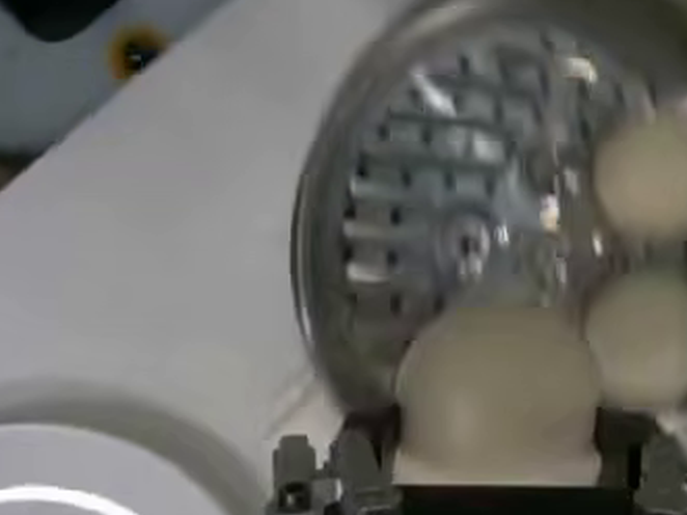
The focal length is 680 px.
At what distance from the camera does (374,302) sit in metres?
0.373

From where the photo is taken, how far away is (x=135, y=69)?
101.8cm

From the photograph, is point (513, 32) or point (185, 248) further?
point (185, 248)

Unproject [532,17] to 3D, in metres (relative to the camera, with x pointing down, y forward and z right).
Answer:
(-0.135, 0.371, 0.106)

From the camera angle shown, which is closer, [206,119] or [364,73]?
[364,73]

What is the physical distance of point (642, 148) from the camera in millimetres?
354

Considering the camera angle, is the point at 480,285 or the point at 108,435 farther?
the point at 108,435

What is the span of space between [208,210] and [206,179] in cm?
2.2

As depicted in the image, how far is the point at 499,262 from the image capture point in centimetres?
37.8

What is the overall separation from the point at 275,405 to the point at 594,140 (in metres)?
0.295

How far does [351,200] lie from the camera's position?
1.221ft

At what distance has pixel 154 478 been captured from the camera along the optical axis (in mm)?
489

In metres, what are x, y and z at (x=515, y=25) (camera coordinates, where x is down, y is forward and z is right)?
(-0.131, 0.374, 0.097)

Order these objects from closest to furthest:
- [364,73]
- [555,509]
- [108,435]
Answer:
[555,509]
[364,73]
[108,435]

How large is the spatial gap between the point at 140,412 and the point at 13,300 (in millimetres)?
112

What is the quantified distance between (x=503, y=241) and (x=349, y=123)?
0.109 meters

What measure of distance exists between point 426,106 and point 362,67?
0.166 ft

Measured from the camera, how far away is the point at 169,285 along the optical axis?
0.509 m

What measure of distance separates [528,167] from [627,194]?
0.058 meters

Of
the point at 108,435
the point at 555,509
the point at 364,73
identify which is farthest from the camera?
the point at 108,435

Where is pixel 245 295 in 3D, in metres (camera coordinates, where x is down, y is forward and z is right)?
(0.028, 0.513, -0.068)

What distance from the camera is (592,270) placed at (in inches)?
15.07

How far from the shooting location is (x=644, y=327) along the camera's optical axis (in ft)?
1.147
